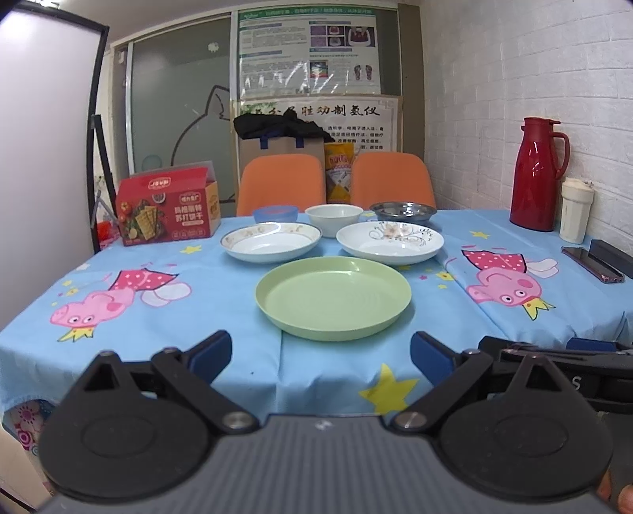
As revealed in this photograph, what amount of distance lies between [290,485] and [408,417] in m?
0.033

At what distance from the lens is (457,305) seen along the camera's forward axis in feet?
1.059

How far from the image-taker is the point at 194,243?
0.568 metres

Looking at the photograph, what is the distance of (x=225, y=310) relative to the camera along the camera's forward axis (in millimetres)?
328

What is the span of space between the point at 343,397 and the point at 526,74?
3.301ft

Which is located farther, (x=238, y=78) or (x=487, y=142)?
(x=238, y=78)

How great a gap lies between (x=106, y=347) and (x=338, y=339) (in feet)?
0.841

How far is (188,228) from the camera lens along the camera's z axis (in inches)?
22.99

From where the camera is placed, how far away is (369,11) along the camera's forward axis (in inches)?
48.24

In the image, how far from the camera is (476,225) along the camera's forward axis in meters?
0.650

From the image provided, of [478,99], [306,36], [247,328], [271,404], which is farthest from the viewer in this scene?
[306,36]

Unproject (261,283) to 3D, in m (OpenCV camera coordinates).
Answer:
(-0.080, 0.026, 0.354)

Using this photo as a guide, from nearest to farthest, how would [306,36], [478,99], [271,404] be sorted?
[271,404] → [478,99] → [306,36]

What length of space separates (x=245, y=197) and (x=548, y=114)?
112.5 cm

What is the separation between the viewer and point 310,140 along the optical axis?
54.04 inches

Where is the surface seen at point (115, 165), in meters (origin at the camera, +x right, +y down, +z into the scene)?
(-1.398, -0.647, 1.503)

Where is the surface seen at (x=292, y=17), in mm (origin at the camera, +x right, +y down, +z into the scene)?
(-196, -1386, 1223)

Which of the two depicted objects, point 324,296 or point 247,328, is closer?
point 247,328

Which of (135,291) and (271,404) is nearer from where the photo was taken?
(271,404)

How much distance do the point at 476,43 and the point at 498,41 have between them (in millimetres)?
157

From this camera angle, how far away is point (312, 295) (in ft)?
1.174

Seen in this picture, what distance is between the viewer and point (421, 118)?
149.8 cm
